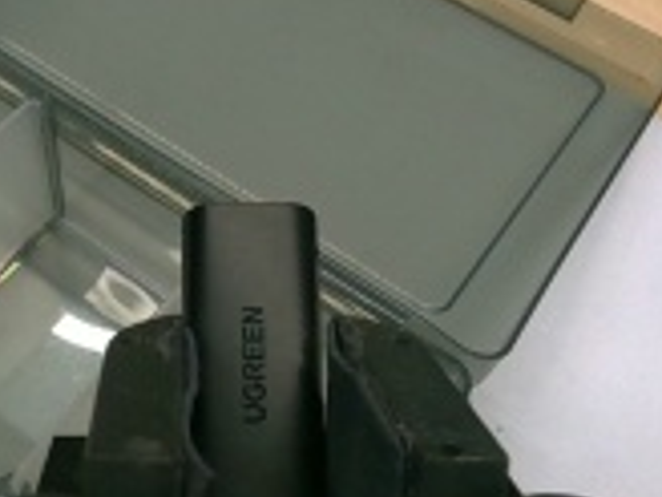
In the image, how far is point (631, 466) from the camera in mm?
197

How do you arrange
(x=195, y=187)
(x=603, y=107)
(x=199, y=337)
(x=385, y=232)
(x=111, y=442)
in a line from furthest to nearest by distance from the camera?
(x=603, y=107) > (x=385, y=232) > (x=195, y=187) > (x=199, y=337) > (x=111, y=442)

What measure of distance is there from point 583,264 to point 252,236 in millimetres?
144

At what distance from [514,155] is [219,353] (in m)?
0.155

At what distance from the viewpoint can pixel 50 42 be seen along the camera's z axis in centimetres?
22.0

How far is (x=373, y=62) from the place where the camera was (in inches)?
9.53

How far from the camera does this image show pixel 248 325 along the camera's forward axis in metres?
0.093

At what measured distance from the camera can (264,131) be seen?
8.75 inches

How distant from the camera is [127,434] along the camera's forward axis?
7.2 cm

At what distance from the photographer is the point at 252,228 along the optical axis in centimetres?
9.7

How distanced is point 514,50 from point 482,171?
0.146 ft

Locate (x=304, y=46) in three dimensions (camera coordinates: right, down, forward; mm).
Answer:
(-8, -53, 241)

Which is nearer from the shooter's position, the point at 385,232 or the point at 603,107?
the point at 385,232

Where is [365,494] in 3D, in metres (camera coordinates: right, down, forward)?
(0.003, 0.023, 0.081)

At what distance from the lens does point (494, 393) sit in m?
0.199

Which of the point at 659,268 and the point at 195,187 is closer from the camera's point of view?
the point at 195,187

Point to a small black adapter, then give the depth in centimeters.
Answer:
(252,381), 9.1 centimeters

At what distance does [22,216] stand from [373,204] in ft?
0.269
